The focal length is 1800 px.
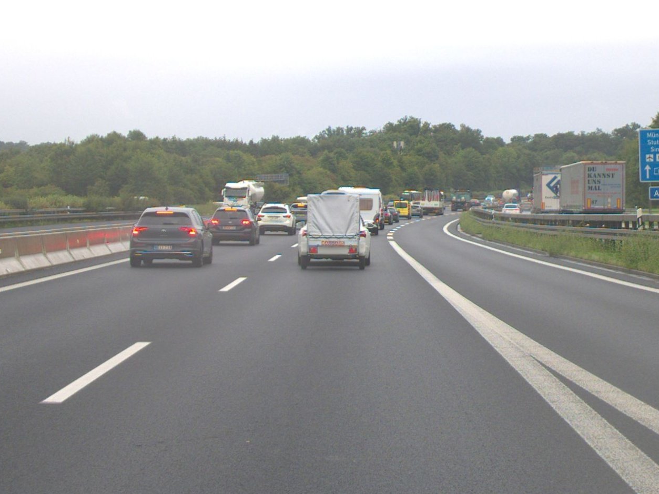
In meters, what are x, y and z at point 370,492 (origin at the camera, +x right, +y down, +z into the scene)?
(0.22, 1.30, 9.64)

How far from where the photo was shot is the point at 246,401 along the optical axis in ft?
45.1

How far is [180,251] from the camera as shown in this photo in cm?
4265

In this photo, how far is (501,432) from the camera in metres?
12.2

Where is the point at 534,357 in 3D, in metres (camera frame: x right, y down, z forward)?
(2.05, 1.11, 18.07)

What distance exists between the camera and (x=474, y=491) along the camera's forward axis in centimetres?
969

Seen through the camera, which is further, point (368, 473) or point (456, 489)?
point (368, 473)

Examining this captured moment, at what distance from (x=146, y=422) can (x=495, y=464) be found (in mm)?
2981

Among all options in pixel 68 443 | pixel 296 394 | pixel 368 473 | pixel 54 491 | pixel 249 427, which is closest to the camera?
pixel 54 491

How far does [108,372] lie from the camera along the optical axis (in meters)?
16.2

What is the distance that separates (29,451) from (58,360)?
6266 millimetres

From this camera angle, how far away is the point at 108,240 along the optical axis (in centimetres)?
5013

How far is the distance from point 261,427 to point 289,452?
146cm

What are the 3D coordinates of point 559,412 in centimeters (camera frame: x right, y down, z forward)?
(169, 121, 1321)

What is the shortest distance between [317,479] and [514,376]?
20.7 feet

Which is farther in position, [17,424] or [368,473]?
[17,424]

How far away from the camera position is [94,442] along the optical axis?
11.8 metres

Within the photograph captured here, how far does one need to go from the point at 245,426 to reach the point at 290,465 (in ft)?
6.67

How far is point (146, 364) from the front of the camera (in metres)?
17.0

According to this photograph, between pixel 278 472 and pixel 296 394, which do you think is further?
pixel 296 394

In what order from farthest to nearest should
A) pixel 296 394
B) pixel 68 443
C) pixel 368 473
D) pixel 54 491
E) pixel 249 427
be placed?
pixel 296 394 > pixel 249 427 > pixel 68 443 > pixel 368 473 > pixel 54 491

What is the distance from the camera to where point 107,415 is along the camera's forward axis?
13010 mm

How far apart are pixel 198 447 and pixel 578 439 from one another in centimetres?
247
